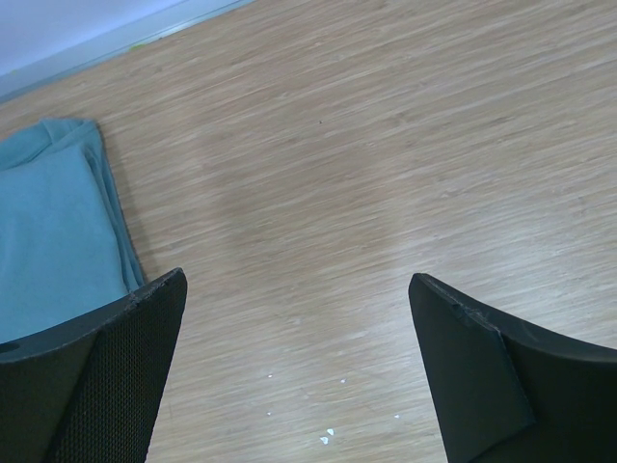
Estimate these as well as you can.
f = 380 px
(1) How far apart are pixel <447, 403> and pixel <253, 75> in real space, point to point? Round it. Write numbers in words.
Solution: thirty-five centimetres
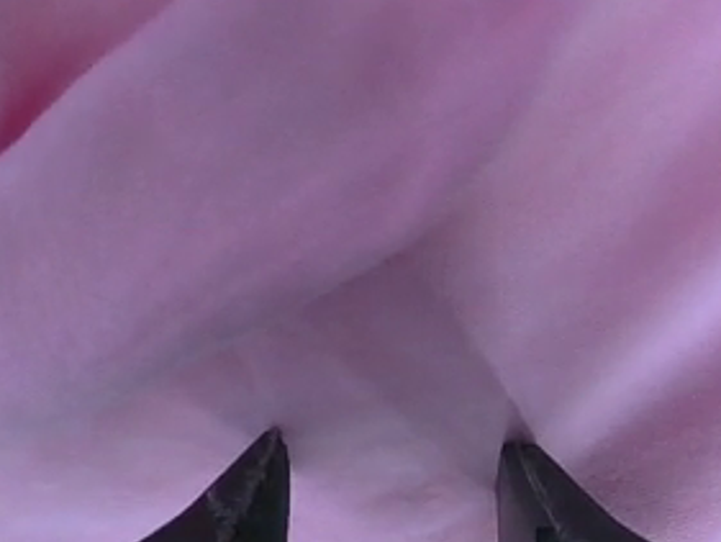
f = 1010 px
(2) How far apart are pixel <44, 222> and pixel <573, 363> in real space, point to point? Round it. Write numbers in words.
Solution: seven centimetres
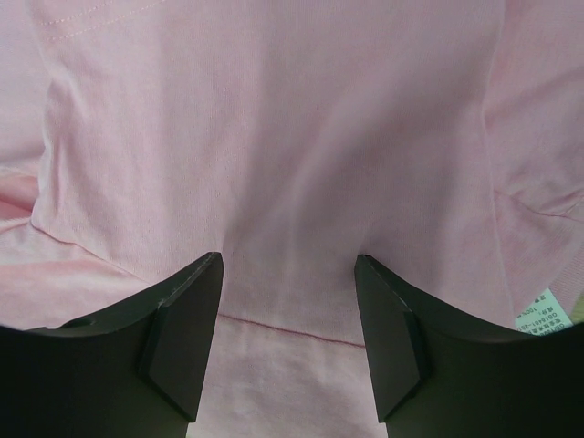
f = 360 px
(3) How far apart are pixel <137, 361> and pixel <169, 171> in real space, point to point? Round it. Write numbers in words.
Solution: eleven centimetres
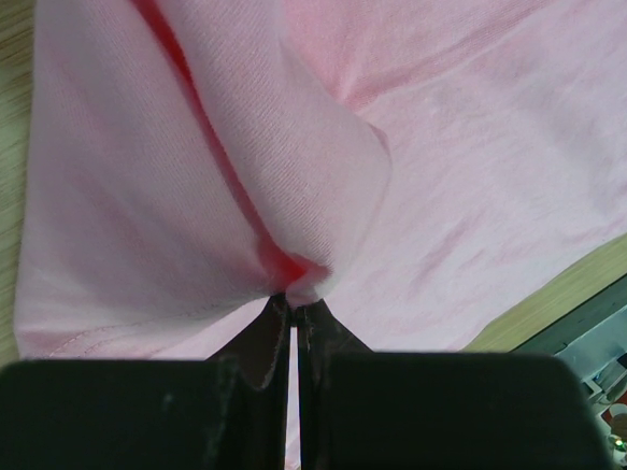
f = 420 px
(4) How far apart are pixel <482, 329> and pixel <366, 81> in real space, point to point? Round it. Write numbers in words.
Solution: twenty-eight centimetres
